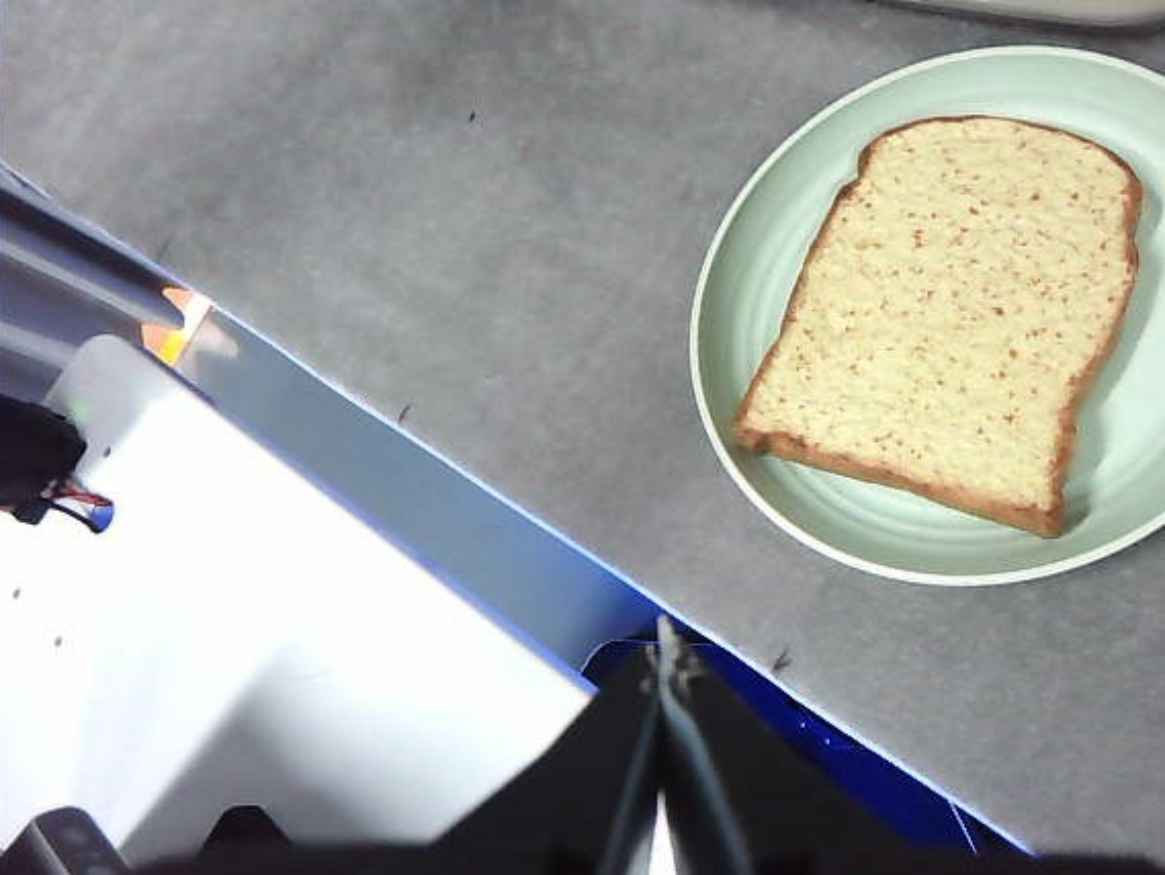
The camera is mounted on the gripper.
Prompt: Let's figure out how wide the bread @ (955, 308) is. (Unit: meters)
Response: 0.109 m, roughly.

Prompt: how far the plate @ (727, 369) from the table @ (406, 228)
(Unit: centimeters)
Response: Somewhere around 20.6 cm.

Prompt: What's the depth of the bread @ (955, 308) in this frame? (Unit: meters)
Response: Roughly 0.320 m from the viewpoint.

